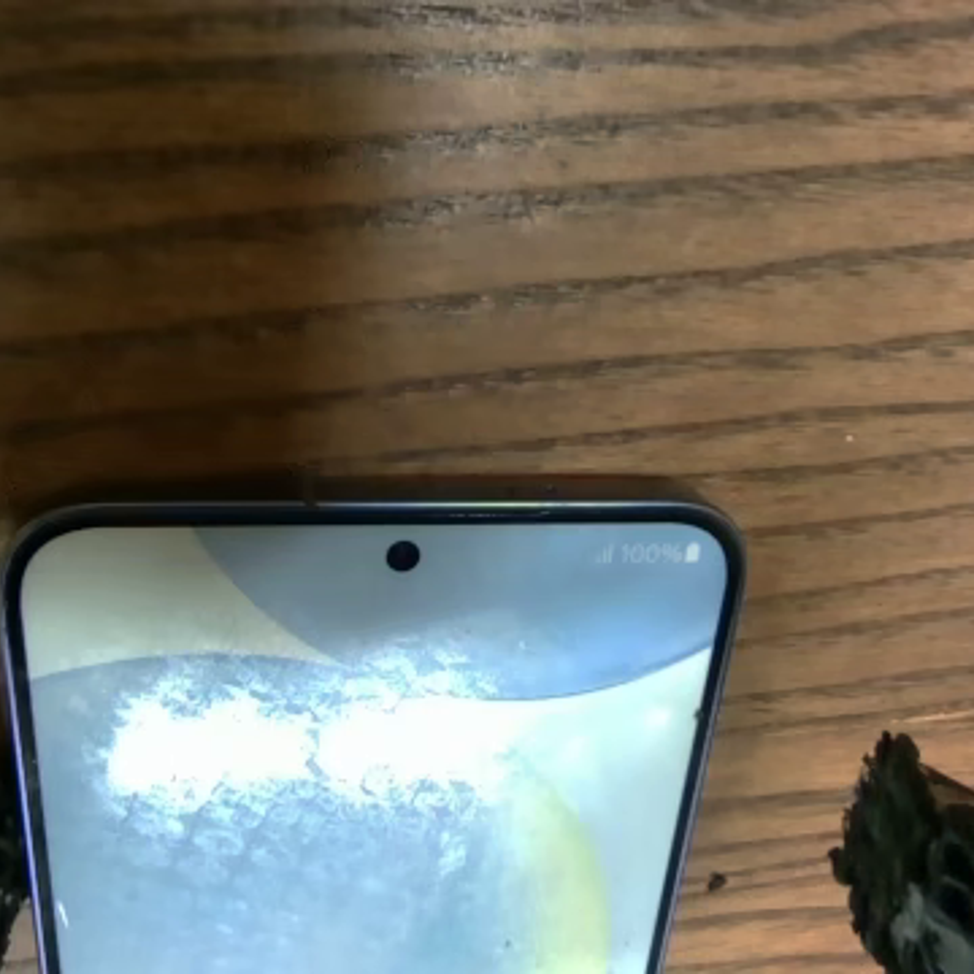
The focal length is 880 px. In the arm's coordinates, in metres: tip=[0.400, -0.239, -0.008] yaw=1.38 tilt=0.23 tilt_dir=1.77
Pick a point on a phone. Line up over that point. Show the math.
Phone: pixel (361, 699)
Spot straight below the gripper: (440, 790)
Gap right in the image ≈ -0.009 m
Gap up in the image ≈ 0.013 m
Image right, in the arm's axes = (cos(yaw), sin(yaw)) = (cos(1.38), sin(1.38)) = (0.190, 0.982)
Image up, in the arm's axes = (-sin(yaw), cos(yaw)) = (-0.982, 0.190)
Move = gap right * image right + gap up * image up = -0.009 * (0.190, 0.982) + 0.013 * (-0.982, 0.190) = (-0.014, -0.006) m
New position = tip + move = (0.400, -0.239) + (-0.014, -0.006) = (0.386, -0.245) m
Length of the move = sqrt((-0.014)^2 + (-0.006)^2) = 0.015 m
Lined up to begin with (within 0.02 m)? 0.015 < 0.02, so yes
